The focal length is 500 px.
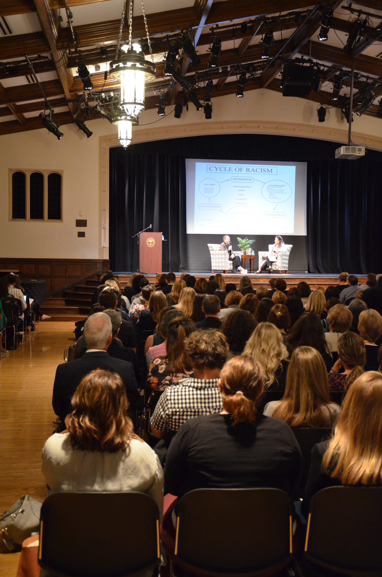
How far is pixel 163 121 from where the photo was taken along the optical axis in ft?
45.7

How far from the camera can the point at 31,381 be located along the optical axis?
237 inches

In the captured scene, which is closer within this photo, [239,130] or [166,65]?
[166,65]

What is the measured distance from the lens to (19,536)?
2523mm

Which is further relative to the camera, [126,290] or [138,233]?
[138,233]

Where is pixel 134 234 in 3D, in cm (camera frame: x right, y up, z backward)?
(-170, 160, -1493)

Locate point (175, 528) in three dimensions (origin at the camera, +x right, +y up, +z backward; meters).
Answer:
(-0.06, -0.88, -1.83)

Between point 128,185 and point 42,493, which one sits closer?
point 42,493

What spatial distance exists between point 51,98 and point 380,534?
39.1 feet

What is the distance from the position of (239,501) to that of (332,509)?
32 cm

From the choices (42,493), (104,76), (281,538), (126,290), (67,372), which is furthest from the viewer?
(104,76)

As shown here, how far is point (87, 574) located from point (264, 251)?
45.3ft

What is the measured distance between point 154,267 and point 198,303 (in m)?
8.04

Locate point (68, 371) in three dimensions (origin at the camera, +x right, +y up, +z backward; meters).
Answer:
(-0.65, -0.44, -2.66)

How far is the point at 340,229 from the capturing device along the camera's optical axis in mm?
16109

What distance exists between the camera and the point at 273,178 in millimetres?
15273

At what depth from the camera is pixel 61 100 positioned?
11.8 meters

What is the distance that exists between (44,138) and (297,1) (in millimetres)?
7612

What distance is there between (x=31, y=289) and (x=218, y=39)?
21.7 feet

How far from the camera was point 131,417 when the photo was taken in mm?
3020

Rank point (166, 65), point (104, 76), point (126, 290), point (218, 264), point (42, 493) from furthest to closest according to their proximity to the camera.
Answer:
point (218, 264) → point (104, 76) → point (166, 65) → point (126, 290) → point (42, 493)

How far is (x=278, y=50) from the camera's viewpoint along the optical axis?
1145 centimetres

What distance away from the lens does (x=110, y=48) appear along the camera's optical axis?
9102mm
